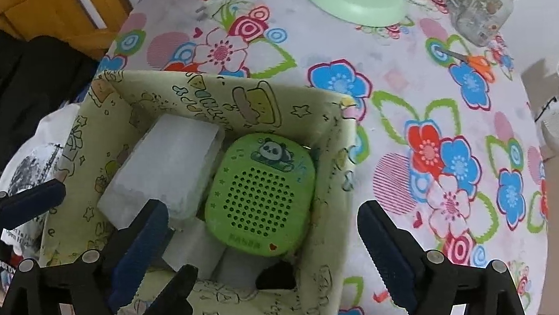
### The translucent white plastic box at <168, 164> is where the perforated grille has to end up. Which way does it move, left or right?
left

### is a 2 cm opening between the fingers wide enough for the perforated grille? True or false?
false

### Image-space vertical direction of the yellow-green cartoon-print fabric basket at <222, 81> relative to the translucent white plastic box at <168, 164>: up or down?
up

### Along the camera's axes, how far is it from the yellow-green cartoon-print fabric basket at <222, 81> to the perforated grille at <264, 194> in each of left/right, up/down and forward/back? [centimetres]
right: 3 cm, down: 8 cm, forward: 2 cm

